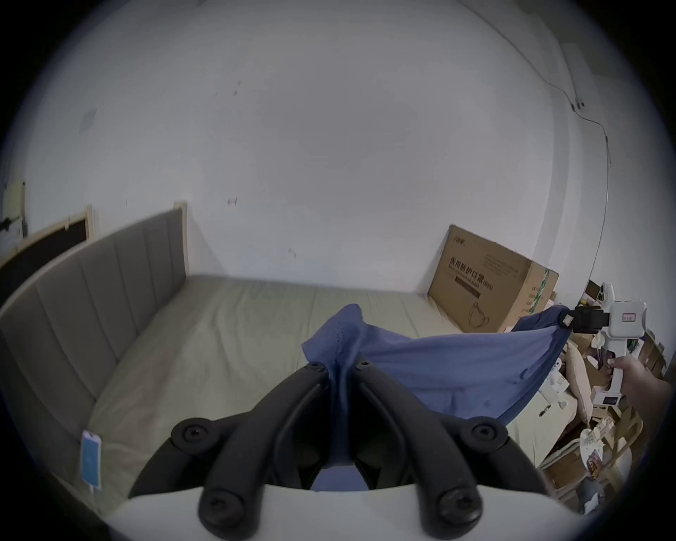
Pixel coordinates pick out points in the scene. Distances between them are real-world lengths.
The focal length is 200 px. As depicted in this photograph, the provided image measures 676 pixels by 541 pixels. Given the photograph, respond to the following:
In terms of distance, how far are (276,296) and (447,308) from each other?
98.9 centimetres

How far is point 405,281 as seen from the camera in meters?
1.23

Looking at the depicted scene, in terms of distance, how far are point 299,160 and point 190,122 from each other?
62.4 cm

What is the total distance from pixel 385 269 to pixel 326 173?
63.3 centimetres

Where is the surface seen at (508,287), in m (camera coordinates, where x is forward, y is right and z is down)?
(0.706, 0.788, 0.074)

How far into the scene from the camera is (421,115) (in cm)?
82.2

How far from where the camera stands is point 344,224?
39.86 inches

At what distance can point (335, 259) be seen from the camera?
3.533ft

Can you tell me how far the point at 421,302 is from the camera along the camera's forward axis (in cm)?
114.7

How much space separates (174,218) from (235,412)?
2.718 ft

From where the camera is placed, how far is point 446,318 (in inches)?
40.52

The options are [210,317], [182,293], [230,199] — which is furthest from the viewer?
[230,199]

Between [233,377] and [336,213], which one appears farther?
[336,213]

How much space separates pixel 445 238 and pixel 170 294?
5.134ft

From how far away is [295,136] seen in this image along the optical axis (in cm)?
78.7

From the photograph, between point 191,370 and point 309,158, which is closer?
point 191,370

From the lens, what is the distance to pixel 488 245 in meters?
0.85

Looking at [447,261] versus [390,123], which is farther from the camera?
[447,261]

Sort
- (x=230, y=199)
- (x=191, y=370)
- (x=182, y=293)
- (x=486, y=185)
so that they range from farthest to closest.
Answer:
(x=486, y=185) > (x=230, y=199) > (x=182, y=293) > (x=191, y=370)

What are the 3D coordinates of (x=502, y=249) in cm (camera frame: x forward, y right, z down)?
(75.9, 80.1, -10.5)

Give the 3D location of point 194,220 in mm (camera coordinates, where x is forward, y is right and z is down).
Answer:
(833, -737, -260)

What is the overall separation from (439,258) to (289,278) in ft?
3.15

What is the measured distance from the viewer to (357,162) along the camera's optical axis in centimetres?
89.1
